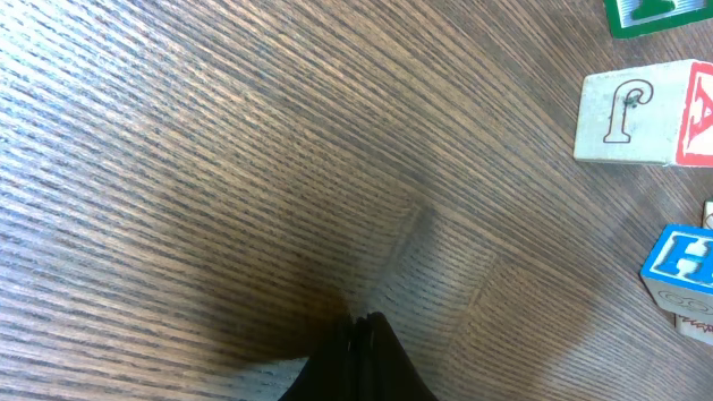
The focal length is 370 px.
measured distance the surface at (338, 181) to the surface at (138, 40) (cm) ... 5
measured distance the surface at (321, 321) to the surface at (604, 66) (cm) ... 13
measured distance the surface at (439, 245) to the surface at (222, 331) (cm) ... 6
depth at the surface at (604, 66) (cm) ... 13
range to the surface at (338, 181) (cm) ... 9
